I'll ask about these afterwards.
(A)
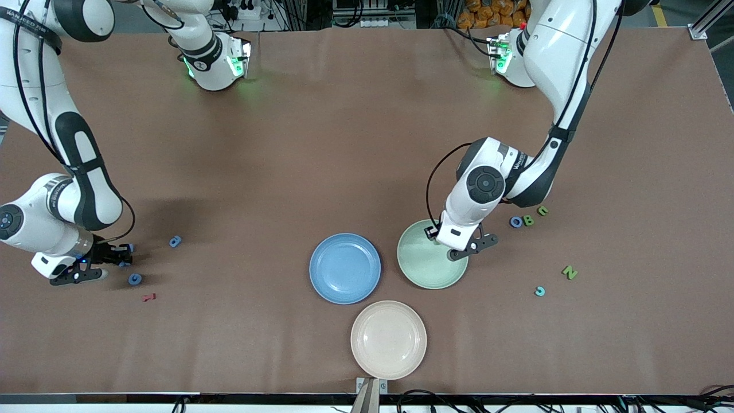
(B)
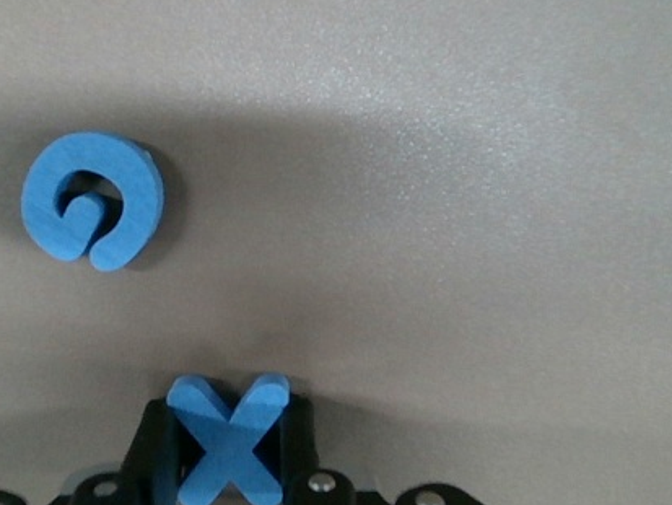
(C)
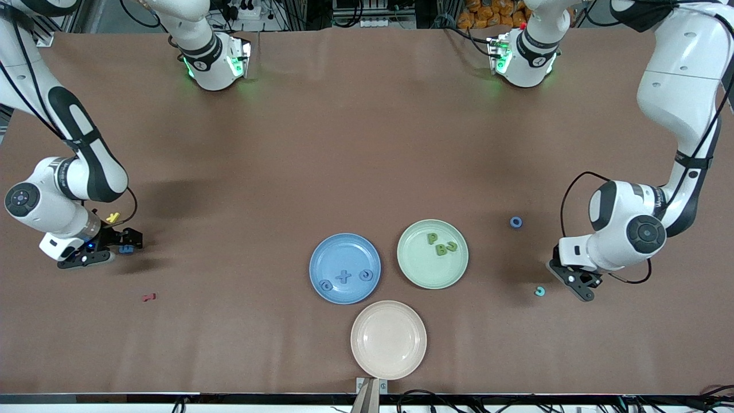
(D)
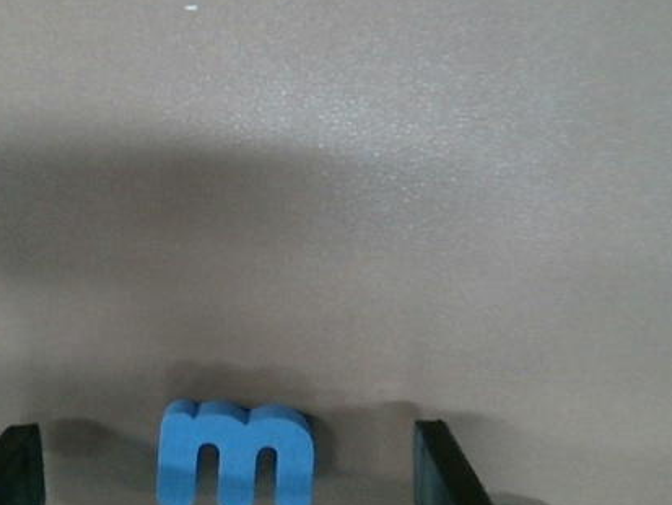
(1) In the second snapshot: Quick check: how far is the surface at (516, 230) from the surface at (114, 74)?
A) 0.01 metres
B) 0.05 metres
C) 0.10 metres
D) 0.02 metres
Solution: C) 0.10 metres
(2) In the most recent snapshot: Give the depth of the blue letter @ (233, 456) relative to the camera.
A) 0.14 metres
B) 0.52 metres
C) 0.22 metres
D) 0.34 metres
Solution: A) 0.14 metres
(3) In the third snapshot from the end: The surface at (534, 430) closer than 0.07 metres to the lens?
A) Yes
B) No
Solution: B) No
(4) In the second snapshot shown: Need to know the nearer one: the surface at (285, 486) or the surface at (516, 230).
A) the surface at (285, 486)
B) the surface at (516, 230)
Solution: A) the surface at (285, 486)
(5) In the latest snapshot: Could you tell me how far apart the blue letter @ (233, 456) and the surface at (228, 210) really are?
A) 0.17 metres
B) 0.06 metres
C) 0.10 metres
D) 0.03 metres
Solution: B) 0.06 metres
